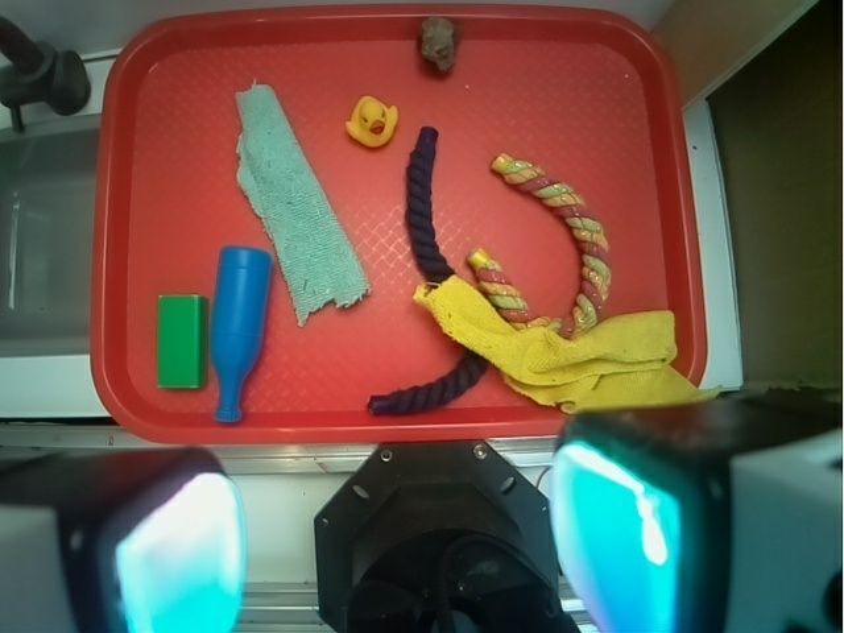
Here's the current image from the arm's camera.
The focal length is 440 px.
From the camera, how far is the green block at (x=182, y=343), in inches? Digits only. 10.9
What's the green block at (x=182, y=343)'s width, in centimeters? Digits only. 3.2
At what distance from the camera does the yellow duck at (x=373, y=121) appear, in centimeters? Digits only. 29.2
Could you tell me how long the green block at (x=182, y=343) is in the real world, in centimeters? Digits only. 6.0
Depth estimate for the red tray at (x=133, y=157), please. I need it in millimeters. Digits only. 296
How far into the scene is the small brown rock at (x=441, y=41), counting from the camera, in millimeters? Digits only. 286
